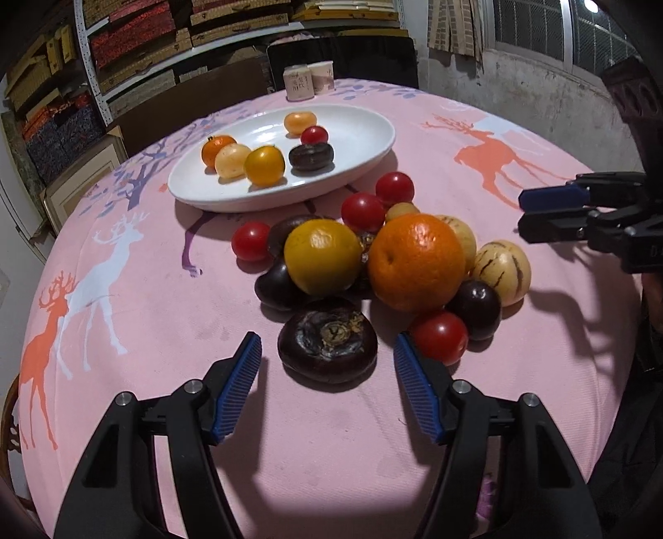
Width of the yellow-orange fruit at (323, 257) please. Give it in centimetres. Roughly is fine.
I'd estimate 4 cm.

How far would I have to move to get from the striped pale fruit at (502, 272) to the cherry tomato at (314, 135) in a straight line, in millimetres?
Approximately 234 mm.

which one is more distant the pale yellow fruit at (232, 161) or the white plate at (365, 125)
Probably the white plate.

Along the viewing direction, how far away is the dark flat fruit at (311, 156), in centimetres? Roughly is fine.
About 22 cm from the camera.

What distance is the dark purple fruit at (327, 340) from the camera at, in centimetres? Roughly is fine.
About 11 cm from the camera.

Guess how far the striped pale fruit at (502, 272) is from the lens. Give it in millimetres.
I'd estimate 115 mm.

